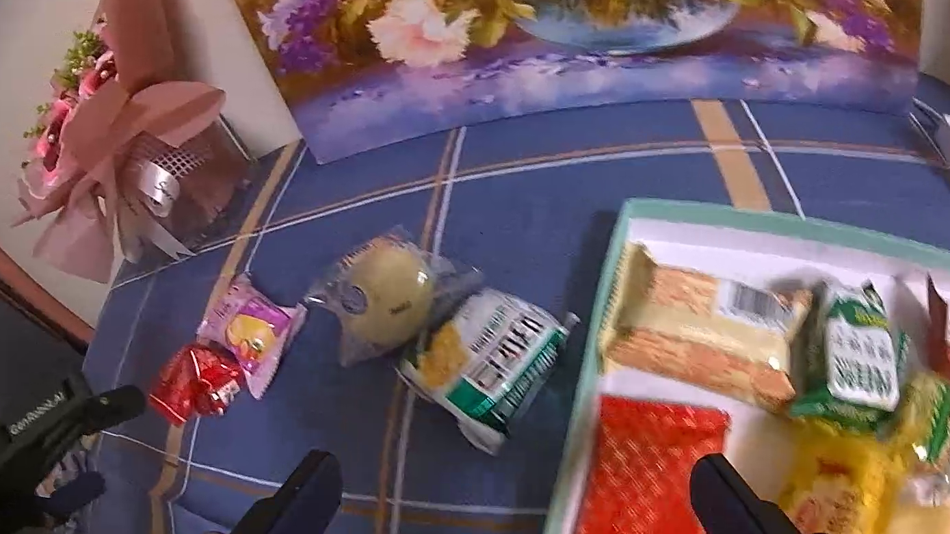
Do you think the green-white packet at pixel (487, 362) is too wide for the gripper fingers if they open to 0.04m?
yes
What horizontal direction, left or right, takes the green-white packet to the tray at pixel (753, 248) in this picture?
right
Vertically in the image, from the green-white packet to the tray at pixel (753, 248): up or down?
up
